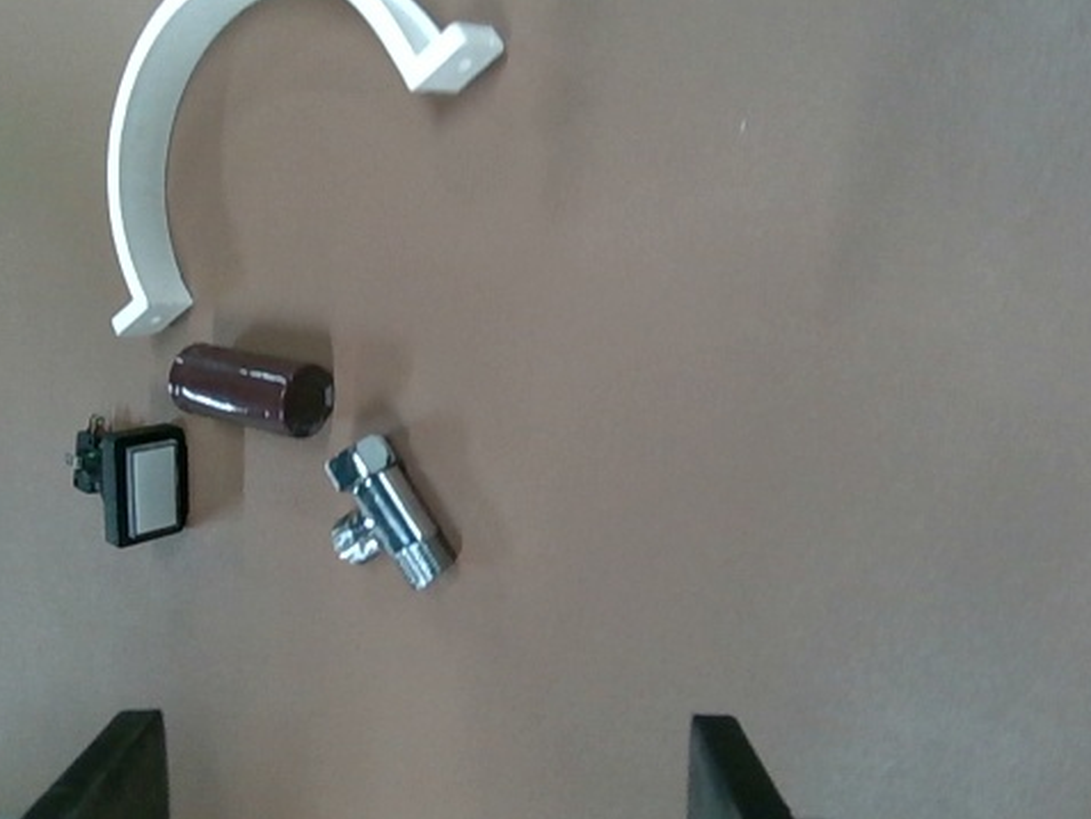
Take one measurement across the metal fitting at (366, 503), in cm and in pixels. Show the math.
Physical span ≈ 5.8 cm
Edge pixels: (338, 455), (417, 590)
Apparent span = √((417 - 338)² + (590 - 455)²) = 156 px
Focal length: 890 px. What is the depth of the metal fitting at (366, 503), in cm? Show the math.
Distance from the camera = focal length · physical span / apparent span = 890 · 5.8 / 156 = 33.1 cm
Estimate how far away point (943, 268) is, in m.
0.240
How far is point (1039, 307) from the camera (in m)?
0.231
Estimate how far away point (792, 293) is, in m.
0.260
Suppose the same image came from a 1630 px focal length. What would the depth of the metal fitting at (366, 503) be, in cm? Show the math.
Distance from the camera = focal length · physical span / apparent span = 1630 · 5.8 / 156 = 60.6 cm
